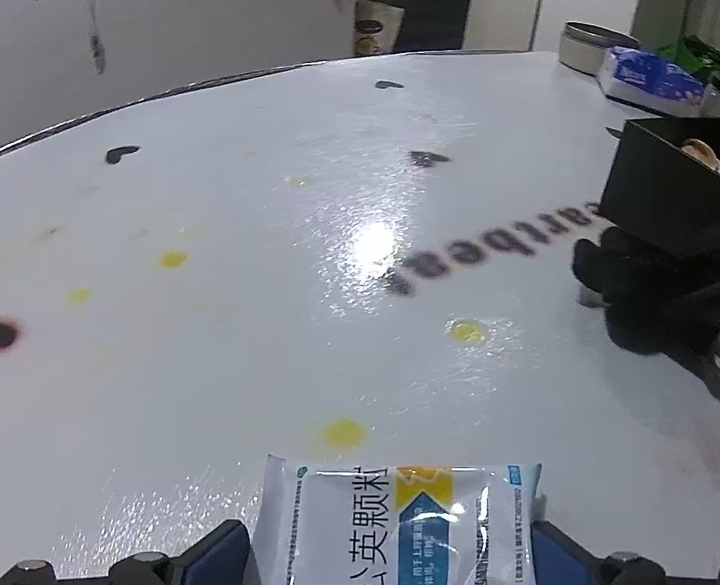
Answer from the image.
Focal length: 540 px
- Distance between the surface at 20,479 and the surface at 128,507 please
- They're about 4.9 centimeters apart.
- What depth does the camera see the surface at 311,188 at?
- Roughly 32.5 centimeters.
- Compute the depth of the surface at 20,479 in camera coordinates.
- 16.1 centimeters.
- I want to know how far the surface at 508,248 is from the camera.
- Approximately 28.5 centimeters.
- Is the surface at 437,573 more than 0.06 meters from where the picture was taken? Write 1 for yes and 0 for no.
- 1
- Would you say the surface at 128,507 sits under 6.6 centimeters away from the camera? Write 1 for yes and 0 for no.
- 0
